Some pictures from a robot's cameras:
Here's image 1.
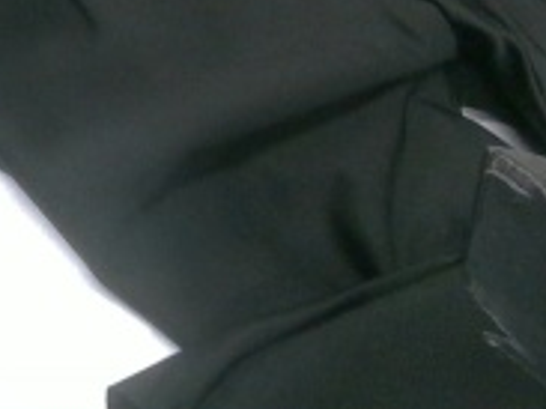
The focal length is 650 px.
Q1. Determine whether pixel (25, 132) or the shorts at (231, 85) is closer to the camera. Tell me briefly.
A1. That's pixel (25, 132).

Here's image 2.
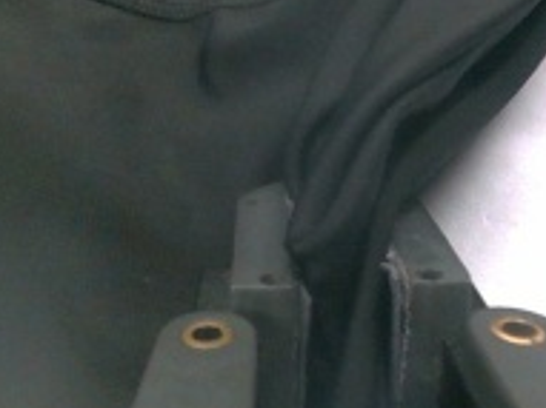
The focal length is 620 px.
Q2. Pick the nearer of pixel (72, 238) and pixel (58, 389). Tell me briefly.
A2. Pixel (58, 389) is in front.

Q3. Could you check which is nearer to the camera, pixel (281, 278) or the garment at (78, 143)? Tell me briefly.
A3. That's pixel (281, 278).

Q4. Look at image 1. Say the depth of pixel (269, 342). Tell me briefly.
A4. Maybe 17.0 centimeters.

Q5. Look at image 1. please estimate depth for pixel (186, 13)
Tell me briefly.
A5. About 20.5 centimeters.

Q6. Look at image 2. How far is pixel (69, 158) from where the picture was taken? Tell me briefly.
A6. 14.7 centimeters, roughly.

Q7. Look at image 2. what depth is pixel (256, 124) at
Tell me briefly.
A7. It's roughly 13.8 centimeters from the lens.

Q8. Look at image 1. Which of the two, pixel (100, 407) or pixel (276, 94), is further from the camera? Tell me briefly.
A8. The farther one is pixel (276, 94).

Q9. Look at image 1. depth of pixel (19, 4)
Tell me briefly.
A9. Maybe 17.9 centimeters.

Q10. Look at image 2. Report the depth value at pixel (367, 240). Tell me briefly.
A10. About 9.1 centimeters.

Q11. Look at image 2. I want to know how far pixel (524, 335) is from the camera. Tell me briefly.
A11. 6.8 centimeters, roughly.

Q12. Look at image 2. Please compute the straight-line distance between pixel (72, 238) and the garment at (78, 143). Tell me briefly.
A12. It comes to 2.4 centimeters.

